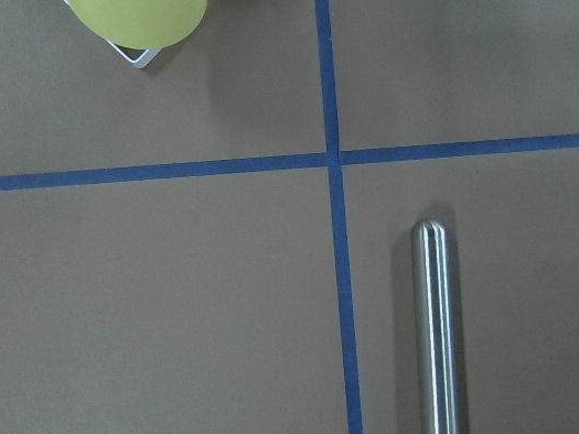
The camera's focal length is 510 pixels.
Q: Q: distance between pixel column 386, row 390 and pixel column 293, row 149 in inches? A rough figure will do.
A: Roughly 7 inches.
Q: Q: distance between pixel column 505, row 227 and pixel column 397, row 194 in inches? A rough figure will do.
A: Roughly 3 inches.
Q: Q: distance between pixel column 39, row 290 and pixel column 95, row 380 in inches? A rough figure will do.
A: Roughly 3 inches.
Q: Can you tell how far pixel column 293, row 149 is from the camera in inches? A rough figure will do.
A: The depth is 14 inches.
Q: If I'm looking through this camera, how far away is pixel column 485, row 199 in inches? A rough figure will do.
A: 14 inches, roughly.
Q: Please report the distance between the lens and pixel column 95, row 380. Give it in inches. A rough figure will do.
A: Pixel column 95, row 380 sits about 14 inches away.
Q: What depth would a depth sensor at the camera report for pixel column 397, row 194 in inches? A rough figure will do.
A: That's 14 inches.
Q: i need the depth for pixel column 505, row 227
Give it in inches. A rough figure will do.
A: Roughly 14 inches.
